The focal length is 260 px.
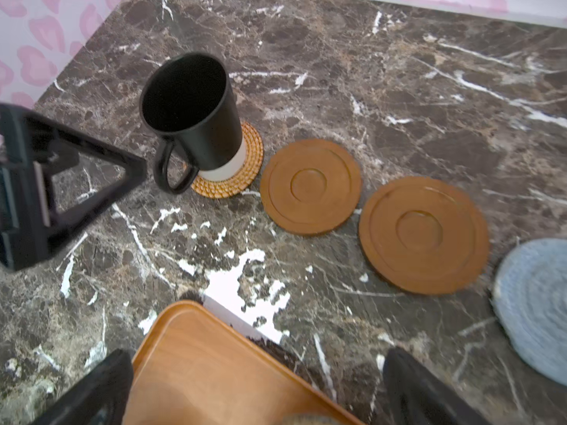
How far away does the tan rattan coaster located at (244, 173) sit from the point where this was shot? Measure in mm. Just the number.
313
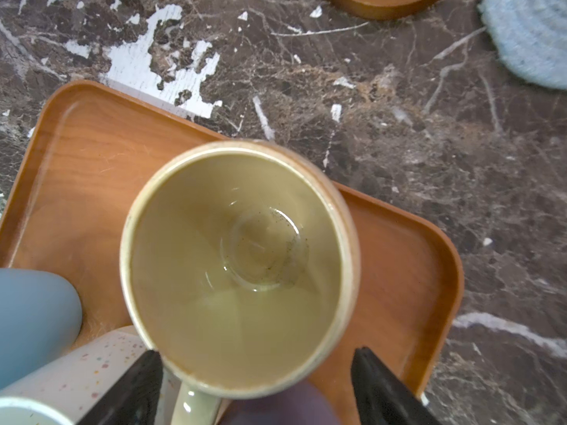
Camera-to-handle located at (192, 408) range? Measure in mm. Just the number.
102
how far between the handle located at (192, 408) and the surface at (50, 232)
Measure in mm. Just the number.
178
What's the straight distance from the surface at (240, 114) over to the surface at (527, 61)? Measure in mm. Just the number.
179
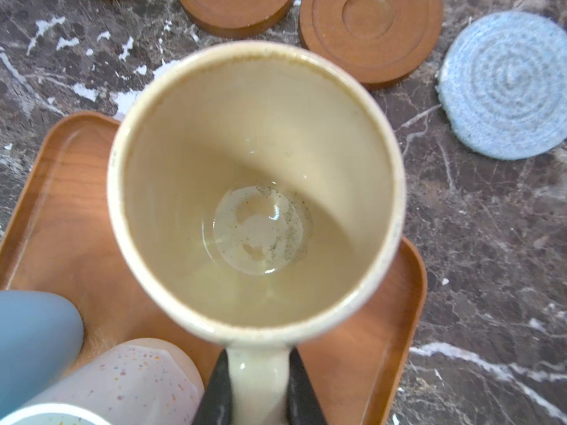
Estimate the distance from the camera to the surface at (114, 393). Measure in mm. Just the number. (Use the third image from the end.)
79
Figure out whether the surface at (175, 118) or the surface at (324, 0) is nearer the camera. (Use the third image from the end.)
surface at (175, 118)
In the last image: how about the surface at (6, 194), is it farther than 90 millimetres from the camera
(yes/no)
Yes
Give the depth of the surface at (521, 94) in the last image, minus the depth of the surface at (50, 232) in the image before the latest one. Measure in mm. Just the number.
32
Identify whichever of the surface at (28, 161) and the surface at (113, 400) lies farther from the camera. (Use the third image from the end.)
surface at (28, 161)
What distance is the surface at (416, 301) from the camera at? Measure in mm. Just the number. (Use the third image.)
194
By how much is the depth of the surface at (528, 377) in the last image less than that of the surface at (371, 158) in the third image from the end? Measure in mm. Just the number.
101
